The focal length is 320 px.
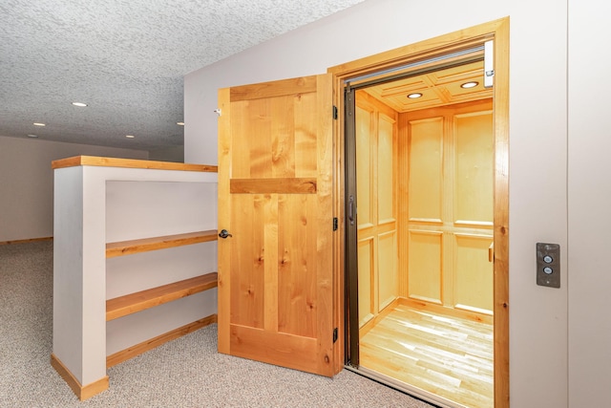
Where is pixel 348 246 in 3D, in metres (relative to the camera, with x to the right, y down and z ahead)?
(0.32, 0.31, 2.34)

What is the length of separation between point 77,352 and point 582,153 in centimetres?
298

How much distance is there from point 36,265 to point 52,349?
403cm

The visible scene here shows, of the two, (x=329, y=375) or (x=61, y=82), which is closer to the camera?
(x=329, y=375)

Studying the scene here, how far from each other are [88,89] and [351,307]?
394cm

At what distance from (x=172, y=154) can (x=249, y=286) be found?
794 cm

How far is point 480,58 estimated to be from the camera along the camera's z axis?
5.73 feet

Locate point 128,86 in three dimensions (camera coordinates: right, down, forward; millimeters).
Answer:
(-2073, -1374, 3717)

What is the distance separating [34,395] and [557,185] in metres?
3.18

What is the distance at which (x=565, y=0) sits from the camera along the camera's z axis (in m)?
1.42

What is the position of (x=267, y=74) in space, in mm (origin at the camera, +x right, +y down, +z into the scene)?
(-308, -1060, 2592)

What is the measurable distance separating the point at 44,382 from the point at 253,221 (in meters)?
1.75

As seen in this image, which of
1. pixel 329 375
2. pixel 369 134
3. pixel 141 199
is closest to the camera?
pixel 329 375

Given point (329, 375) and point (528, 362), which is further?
point (329, 375)

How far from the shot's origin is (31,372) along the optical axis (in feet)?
7.37

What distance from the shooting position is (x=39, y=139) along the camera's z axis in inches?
301

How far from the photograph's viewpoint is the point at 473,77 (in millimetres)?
2637

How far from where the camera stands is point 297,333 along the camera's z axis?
225 centimetres

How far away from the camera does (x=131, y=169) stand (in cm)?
222

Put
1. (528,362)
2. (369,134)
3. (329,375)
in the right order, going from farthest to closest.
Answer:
(369,134)
(329,375)
(528,362)

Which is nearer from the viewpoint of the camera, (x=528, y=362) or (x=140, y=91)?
(x=528, y=362)

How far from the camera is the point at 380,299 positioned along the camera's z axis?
3314 mm

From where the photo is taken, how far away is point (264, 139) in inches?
91.9
